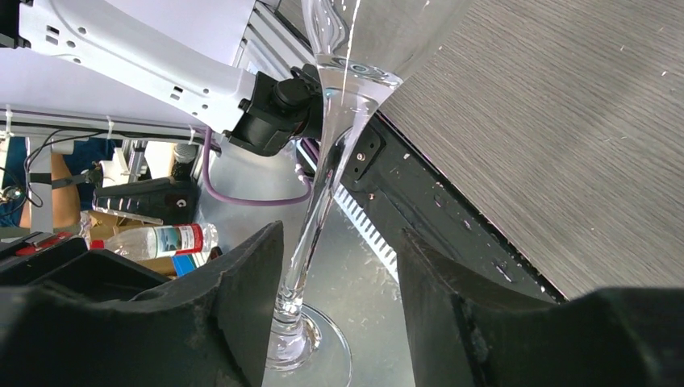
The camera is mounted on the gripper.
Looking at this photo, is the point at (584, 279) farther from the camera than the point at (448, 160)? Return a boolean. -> false
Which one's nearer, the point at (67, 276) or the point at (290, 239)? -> the point at (67, 276)
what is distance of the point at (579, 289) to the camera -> About 29.3 cm from the camera.
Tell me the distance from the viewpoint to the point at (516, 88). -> Looks like 32.5 cm.
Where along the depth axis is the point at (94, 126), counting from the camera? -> 61.0 cm.
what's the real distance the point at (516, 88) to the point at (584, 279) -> 17.9 cm
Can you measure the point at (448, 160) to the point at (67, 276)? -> Close to 33.3 cm.
